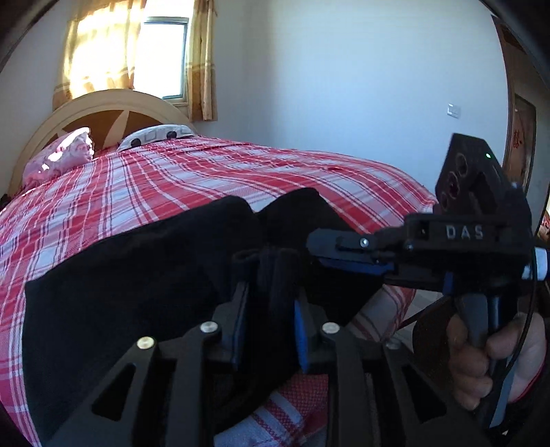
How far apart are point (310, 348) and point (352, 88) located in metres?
1.824

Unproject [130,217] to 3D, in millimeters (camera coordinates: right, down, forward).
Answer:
(-220, -28, 281)

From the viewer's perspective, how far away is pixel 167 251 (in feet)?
0.404

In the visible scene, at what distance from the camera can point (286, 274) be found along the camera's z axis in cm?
10.1

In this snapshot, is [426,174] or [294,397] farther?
[426,174]

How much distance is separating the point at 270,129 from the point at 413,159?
1381 millimetres

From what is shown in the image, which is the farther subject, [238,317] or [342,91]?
[342,91]

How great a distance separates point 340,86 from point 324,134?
0.469 metres

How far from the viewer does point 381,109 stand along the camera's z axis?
1.205 meters

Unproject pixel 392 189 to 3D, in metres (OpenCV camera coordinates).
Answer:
(0.268, -0.098, 0.394)

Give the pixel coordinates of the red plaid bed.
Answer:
[206,179]

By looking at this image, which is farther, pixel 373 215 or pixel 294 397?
pixel 373 215

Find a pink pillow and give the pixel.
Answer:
[58, 155]

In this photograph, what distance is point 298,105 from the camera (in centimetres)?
165.8

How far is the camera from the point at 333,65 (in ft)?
4.187

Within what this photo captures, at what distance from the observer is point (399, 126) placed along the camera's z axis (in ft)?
3.831

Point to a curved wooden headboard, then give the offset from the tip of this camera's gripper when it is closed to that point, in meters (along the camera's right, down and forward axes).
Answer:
(113, 107), offset (-1.260, -1.072, 0.990)

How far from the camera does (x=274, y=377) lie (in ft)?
0.339

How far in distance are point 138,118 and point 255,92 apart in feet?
4.035

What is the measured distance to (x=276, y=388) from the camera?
0.114 meters

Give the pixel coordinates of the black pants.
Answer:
[138,282]

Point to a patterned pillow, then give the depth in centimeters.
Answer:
(155, 134), 122.1 centimeters
